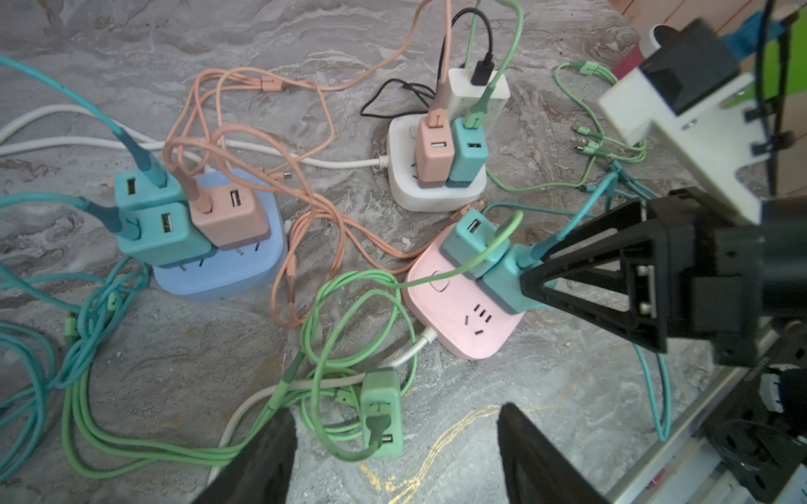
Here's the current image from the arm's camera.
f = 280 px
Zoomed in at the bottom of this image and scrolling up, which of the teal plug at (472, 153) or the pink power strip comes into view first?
the pink power strip
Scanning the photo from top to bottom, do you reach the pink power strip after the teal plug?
yes
